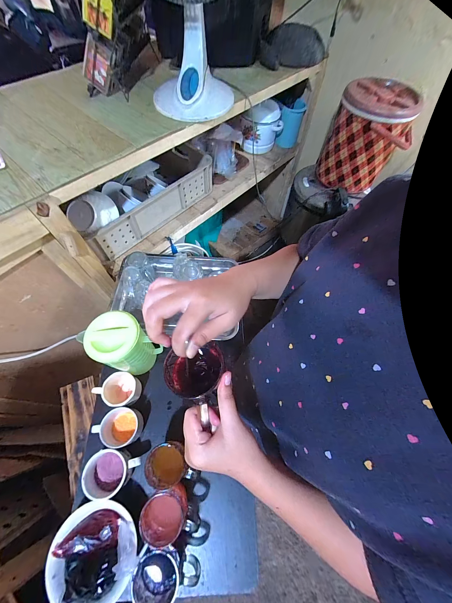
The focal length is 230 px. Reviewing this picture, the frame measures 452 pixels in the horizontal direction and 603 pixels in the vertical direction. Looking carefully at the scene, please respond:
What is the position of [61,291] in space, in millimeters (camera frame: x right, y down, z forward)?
(-521, -31, 723)

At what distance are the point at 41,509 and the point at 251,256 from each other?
1.44 m

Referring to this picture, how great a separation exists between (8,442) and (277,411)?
2.956ft

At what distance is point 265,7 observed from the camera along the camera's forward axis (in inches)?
32.15

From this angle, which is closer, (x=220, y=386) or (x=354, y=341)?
(x=354, y=341)

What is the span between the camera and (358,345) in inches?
8.79

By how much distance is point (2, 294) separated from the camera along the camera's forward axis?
0.59m

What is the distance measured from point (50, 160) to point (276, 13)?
4.384 ft

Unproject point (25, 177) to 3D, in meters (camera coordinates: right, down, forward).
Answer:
(-0.462, -0.285, 0.526)

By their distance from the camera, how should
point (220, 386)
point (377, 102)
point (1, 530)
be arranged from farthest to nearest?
point (377, 102)
point (1, 530)
point (220, 386)

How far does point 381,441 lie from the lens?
190 mm

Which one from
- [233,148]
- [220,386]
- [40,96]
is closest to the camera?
[220,386]

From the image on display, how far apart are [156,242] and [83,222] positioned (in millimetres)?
239

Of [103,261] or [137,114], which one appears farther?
[103,261]

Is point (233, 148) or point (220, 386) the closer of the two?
point (220, 386)

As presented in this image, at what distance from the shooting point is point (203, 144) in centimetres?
96.3

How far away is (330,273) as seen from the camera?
270mm

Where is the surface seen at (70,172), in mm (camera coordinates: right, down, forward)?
(-368, -305, 539)

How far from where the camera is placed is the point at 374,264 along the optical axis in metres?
0.23

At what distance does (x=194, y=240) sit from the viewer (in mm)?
1417

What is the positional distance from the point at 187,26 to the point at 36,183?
56.4cm

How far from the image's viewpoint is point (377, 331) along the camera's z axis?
0.21 metres

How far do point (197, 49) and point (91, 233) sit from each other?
0.61m
